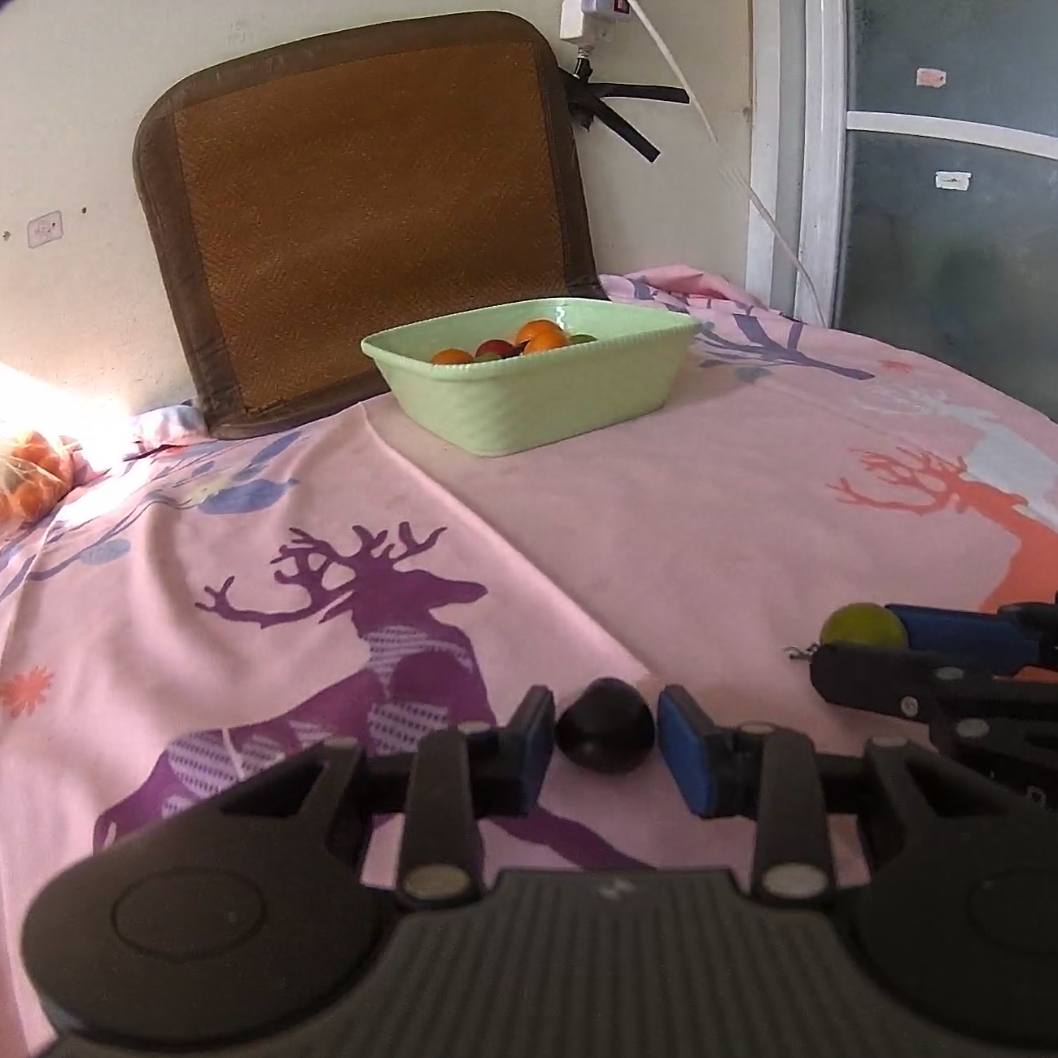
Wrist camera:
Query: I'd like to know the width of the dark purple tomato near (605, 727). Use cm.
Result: Best guess: 2.3 centimeters.
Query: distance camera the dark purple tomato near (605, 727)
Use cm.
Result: I'd say 14.2 centimeters.
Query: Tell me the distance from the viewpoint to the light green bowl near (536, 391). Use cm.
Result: Maybe 28.7 centimeters.
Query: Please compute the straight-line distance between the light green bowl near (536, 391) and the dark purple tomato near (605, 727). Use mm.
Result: Estimated: 193 millimeters.
